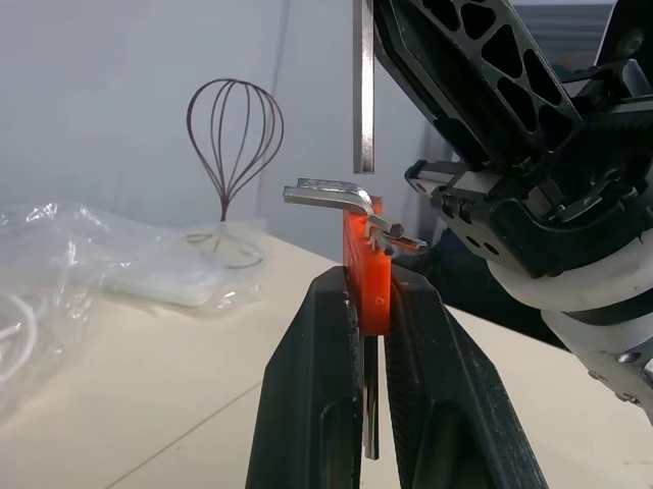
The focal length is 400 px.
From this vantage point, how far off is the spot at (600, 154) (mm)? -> Its depth is about 110 millimetres.
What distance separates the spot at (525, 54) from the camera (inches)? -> 3.8 inches.
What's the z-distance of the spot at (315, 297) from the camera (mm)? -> Roughly 77 millimetres from the viewpoint.
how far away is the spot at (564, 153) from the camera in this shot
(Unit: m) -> Close to 0.110 metres.
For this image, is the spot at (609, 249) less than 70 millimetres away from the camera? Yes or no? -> no
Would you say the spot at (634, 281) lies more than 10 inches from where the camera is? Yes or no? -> no
